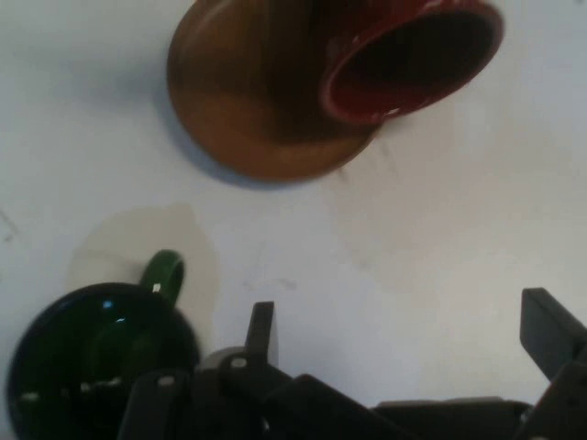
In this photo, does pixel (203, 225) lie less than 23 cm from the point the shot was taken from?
no

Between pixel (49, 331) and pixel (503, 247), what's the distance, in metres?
roughly 0.270 m

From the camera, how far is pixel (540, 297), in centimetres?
I'd say 16.7 cm.

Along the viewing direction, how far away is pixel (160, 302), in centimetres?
That's 27.5 cm.

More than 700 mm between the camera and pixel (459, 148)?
no

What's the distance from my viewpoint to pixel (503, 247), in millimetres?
Roughly 359 mm from the viewpoint.

